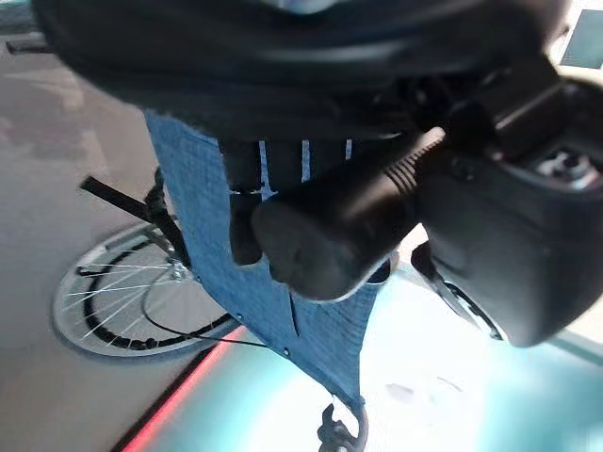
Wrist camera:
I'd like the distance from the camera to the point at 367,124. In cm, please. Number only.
6.8
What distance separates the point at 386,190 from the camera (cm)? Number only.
7.1
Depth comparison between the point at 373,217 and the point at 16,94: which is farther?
point at 16,94
